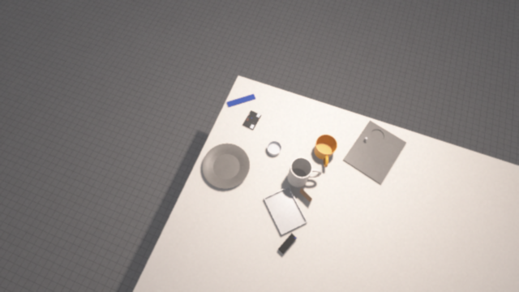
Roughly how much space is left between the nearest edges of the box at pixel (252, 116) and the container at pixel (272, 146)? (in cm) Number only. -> 9
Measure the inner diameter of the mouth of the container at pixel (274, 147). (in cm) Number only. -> 5
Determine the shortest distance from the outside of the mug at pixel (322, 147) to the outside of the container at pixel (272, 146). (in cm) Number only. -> 12
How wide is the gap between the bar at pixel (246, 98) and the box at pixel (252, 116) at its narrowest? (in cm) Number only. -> 4
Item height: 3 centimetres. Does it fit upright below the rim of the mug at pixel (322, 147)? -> yes
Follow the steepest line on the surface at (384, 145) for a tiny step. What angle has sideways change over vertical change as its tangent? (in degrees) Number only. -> 89
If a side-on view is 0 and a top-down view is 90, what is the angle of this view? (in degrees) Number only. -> 67
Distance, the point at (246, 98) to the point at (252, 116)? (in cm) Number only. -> 8
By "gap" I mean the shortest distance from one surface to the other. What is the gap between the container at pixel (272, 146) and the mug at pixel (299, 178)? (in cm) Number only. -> 7
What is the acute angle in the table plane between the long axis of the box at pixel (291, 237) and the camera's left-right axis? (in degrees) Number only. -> 47
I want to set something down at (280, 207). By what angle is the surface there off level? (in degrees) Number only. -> 0
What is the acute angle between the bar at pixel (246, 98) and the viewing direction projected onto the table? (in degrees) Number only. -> 70
